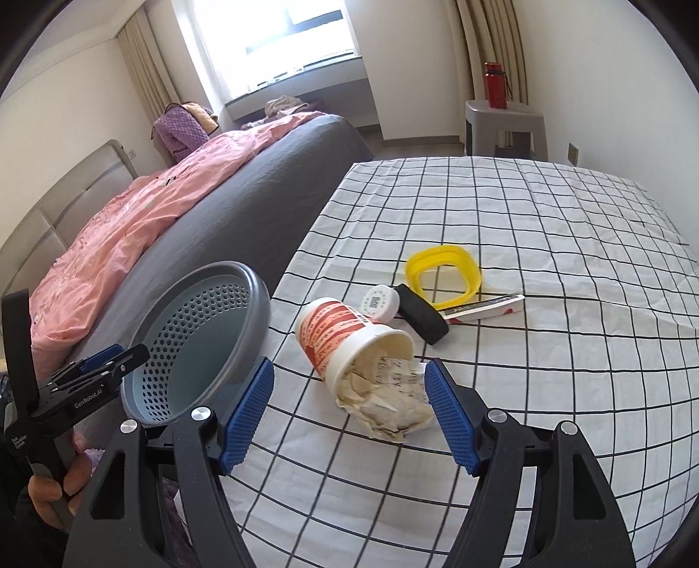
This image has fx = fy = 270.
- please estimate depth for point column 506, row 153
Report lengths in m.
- 0.818 metres.
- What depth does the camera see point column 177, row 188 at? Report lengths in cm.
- That's 58.4 centimetres.
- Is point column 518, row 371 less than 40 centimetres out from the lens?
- Yes.
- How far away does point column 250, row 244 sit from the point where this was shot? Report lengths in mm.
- Depth: 580 millimetres.
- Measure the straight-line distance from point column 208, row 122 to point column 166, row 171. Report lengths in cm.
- Around 59.7 centimetres, point to point.
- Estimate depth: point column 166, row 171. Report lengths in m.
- It's about 1.236 metres away.
